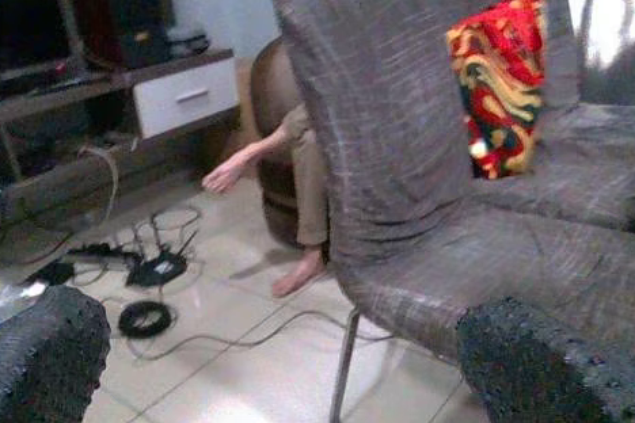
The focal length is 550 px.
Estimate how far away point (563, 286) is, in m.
0.783
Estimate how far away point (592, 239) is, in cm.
87.8
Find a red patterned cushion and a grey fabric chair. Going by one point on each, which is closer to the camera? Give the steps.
Red patterned cushion: at (498, 77), depth ≈ 110.7 cm
Grey fabric chair: at (428, 151), depth ≈ 95.4 cm
Compare the depths: 95.4 < 110.7
Answer: grey fabric chair
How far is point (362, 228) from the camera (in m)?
0.872
